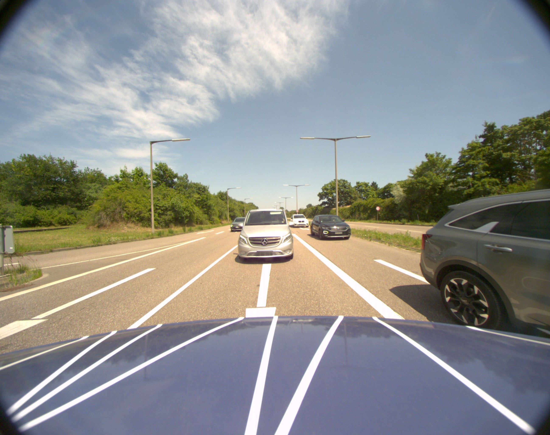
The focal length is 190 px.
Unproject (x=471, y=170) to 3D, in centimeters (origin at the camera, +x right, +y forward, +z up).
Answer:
(2156, 2131, 543)

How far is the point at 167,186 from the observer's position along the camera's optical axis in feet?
103

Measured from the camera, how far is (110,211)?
69.9ft

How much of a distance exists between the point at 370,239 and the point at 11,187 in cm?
5625

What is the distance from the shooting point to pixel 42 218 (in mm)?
30233

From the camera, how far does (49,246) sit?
12.0 m

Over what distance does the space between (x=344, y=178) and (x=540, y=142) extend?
46645mm

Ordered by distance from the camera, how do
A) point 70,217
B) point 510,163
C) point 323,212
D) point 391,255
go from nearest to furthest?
point 391,255, point 510,163, point 70,217, point 323,212

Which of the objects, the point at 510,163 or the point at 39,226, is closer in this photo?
the point at 510,163

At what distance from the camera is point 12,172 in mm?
39447

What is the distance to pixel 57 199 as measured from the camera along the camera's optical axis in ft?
123

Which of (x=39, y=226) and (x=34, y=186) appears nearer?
(x=39, y=226)

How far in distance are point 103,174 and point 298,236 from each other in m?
59.0

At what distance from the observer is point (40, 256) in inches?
395

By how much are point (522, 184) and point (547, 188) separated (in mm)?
4010

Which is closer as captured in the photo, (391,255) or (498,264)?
(498,264)

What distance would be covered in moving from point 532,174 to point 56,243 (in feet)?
121

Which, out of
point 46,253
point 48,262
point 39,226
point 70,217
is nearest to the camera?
point 48,262

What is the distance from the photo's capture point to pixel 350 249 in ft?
29.5

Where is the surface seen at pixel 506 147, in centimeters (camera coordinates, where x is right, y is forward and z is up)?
(2245, 1880, 696)

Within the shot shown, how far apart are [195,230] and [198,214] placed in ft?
33.6

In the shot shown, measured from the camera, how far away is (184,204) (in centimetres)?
2746

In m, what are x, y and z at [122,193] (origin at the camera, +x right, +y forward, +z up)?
(-19.08, 24.08, 3.30)
